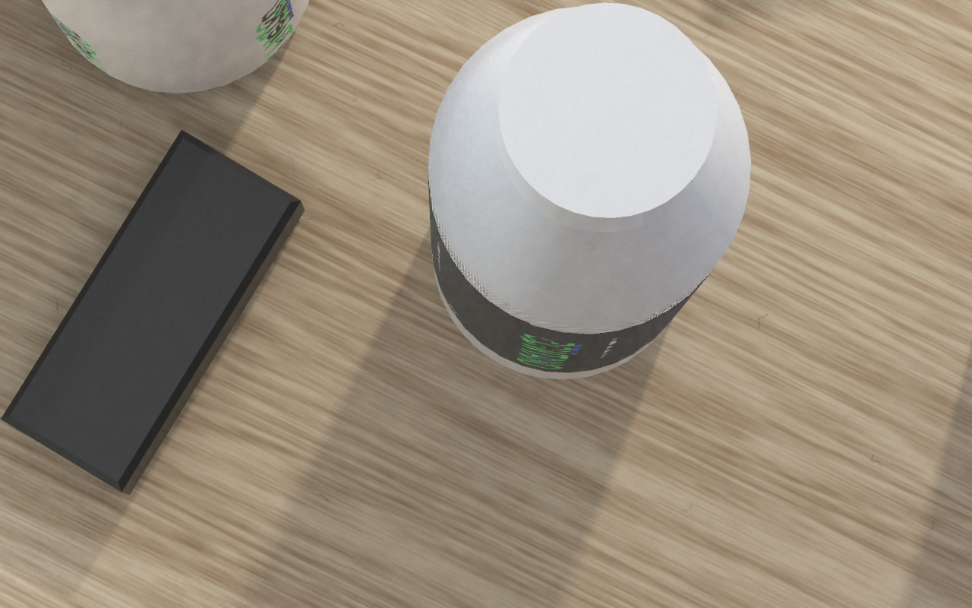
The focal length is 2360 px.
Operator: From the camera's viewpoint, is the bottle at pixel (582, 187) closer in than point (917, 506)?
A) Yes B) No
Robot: A) Yes
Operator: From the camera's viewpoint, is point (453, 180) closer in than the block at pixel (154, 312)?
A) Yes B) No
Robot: A) Yes
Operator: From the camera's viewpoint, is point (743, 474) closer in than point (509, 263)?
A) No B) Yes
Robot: A) No
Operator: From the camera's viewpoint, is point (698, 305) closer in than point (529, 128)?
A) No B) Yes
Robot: A) No
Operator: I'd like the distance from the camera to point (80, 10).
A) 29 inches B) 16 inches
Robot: B) 16 inches
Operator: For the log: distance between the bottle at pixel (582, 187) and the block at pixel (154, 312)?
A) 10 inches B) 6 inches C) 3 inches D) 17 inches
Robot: B) 6 inches
